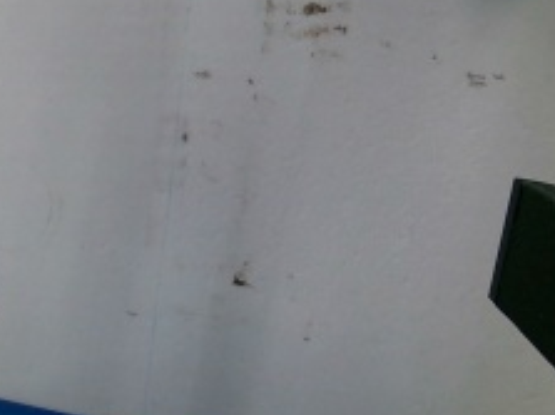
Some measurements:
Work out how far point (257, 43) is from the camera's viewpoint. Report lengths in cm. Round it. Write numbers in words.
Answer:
Twenty-six centimetres.
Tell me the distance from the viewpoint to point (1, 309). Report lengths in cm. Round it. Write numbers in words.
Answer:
Twenty-seven centimetres.
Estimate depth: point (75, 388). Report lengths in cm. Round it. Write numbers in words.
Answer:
Twenty-seven centimetres.
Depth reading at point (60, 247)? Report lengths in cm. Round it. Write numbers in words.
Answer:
Twenty-seven centimetres.
